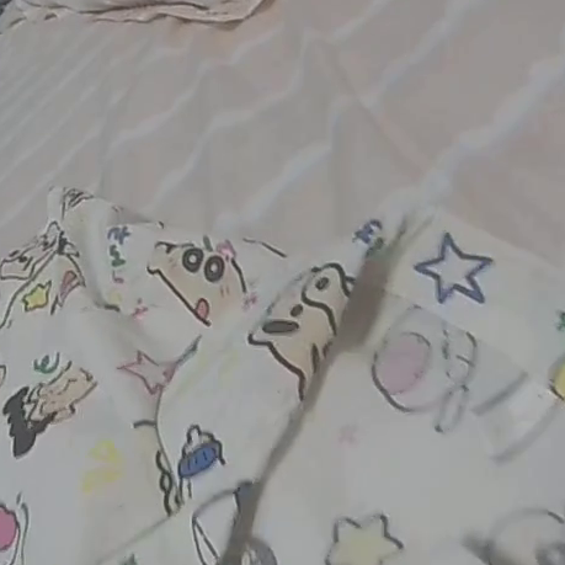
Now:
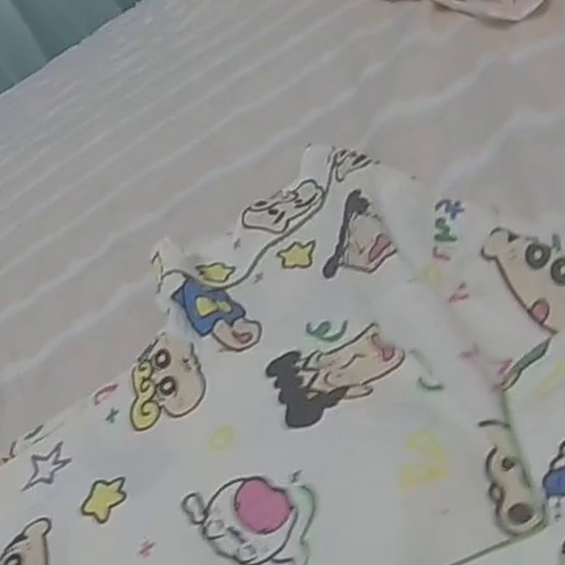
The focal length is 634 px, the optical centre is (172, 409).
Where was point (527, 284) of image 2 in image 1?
[189, 287]
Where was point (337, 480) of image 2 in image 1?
[42, 496]
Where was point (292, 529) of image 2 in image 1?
[18, 544]
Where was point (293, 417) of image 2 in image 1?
[18, 447]
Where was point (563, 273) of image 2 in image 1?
[214, 271]
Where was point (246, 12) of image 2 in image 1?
[39, 56]
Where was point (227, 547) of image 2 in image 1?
out of view
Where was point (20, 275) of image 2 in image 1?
out of view
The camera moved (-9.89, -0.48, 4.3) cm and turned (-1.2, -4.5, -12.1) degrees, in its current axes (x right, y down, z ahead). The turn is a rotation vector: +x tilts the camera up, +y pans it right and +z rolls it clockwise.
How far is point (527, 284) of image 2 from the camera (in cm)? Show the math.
Match in image 1: (189, 287)
Lens distortion: too large to triangulate
Depth ~ 22.7 cm
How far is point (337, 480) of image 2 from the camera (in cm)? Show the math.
Match in image 1: (42, 496)
Lens distortion: small
With the camera's turn undone = (42, 496) rotated by (1.2, 4.5, 12.1) degrees = (79, 458)
Parallax in x = 79 - 337 = -258 px
Pixels from centre = 79 - 172 = -93 px
Depth = (focal length * move right - pixels from centre * move ahead) / parallax = (634 * (-9.89) - (-93) * 4.3) / (-258) = (-6270.26 - (-399.9)) / (-258) = -5870.36 / (-258) = 22.8 cm
